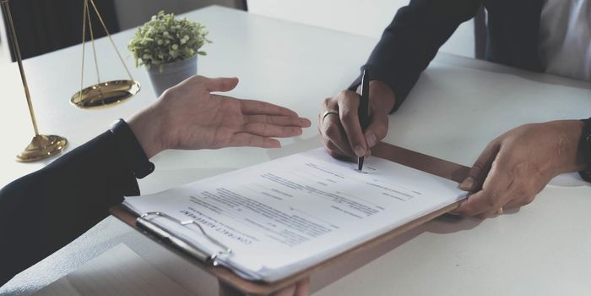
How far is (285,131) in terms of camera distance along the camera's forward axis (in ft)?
3.61

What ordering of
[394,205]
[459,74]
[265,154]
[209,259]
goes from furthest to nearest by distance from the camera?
[459,74], [265,154], [394,205], [209,259]

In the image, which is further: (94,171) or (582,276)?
(94,171)

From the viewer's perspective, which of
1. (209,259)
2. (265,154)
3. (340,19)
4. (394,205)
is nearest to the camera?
(209,259)

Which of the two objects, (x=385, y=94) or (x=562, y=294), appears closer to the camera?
(x=562, y=294)

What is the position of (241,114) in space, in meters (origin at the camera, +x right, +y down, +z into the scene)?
(-0.10, -0.06, 1.10)

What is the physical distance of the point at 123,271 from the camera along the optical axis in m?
0.79

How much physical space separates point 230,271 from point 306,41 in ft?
3.87

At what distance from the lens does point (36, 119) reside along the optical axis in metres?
1.34

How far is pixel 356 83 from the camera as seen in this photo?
1.18 meters

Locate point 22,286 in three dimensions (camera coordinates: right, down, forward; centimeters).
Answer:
(-37, 19, 79)

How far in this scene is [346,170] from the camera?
0.92m

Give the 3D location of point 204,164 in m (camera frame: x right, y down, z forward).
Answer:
(-0.17, 0.03, 1.07)

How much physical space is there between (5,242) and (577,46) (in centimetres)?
128

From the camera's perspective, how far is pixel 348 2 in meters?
2.11

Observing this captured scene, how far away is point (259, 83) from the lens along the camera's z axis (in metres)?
1.44

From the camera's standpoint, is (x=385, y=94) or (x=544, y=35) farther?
(x=544, y=35)

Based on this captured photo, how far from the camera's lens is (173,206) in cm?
80

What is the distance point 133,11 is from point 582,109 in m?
2.92

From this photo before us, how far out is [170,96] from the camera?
1040 millimetres

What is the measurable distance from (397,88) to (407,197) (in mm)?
456

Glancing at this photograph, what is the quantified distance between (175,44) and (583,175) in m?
0.81

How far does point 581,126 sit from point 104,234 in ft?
2.52
